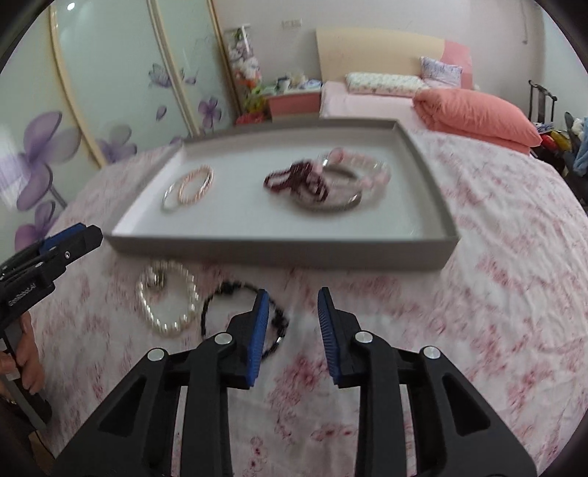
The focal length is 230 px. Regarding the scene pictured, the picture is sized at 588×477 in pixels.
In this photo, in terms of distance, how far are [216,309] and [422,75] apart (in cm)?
226.5

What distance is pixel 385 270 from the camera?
14.9 centimetres

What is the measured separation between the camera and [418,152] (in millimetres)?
187

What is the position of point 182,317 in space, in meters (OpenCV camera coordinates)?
(-0.082, 0.058, 0.144)

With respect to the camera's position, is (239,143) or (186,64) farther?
(186,64)

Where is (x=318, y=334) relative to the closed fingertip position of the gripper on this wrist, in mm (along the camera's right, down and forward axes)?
(14, 22, -1)

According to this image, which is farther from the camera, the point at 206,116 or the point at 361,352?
the point at 206,116

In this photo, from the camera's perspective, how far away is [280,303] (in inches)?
5.77

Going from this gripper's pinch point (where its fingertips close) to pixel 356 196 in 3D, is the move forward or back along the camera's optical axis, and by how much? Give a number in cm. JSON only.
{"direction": "forward", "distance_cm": 6.0}

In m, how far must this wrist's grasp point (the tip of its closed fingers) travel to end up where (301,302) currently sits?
0.017

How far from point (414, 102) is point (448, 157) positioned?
1288mm

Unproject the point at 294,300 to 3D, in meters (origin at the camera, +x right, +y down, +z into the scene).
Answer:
(0.001, 0.041, 0.146)

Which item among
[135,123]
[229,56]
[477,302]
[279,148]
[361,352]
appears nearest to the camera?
[361,352]

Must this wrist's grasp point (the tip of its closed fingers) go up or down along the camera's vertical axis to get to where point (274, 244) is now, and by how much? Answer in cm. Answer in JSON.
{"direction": "up", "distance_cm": 3.2}

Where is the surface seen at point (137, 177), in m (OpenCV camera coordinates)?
(-0.288, -0.112, 0.336)

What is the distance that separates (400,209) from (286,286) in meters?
0.119

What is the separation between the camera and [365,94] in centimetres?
134.6

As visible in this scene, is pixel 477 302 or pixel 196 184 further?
pixel 196 184

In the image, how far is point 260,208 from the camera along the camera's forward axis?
0.211m

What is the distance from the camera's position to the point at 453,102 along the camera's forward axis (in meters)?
0.716

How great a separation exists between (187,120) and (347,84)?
1.246 meters

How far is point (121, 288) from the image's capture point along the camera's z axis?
17.2cm

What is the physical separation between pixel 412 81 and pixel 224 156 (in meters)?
1.841

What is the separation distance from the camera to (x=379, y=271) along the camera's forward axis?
0.150m

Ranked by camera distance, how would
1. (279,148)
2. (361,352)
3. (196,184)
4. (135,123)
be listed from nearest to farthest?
(361,352)
(196,184)
(279,148)
(135,123)

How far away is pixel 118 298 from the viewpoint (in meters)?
0.165

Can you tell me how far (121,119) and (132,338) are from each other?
1.242 metres
